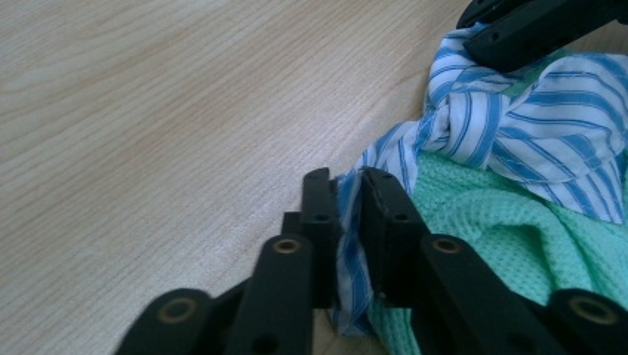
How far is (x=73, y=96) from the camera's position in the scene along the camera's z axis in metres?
0.115

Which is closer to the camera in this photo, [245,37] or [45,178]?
[45,178]

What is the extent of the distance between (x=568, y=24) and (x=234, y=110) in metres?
0.119

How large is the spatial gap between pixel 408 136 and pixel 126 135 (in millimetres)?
96

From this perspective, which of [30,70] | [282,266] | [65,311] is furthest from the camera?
[30,70]

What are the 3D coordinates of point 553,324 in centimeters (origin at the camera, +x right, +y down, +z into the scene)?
(4.1, 2.5, 5.4)

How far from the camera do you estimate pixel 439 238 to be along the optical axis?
2.68 inches

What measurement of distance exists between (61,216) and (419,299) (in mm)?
110

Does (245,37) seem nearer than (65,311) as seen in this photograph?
No

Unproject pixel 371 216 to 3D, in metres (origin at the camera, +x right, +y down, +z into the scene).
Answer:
(0.014, 0.010, 0.080)

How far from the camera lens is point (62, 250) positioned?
3.93 inches

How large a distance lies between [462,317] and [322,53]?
11.3 cm

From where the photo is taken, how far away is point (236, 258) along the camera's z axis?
10.6cm

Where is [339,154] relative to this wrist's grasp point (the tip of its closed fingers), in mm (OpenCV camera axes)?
(0, -16, 7)

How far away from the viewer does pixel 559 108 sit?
92 millimetres

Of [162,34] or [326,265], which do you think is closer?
[326,265]

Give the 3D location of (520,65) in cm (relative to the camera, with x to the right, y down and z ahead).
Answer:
(7.9, -4.3, 12.3)

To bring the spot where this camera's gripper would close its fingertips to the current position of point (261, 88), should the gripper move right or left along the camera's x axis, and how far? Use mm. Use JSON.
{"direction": "left", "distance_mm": 30}

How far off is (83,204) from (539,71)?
0.567 ft

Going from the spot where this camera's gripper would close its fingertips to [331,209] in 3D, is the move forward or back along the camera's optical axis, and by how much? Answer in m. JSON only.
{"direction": "back", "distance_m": 0.036}

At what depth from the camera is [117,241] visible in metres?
0.103

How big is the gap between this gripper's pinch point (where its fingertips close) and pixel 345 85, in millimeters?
48

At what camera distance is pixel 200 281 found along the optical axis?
102 millimetres

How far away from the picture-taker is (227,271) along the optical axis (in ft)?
0.341

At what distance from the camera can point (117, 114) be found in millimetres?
115

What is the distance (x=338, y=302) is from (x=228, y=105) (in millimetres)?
81

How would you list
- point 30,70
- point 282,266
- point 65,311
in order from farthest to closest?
point 30,70, point 65,311, point 282,266
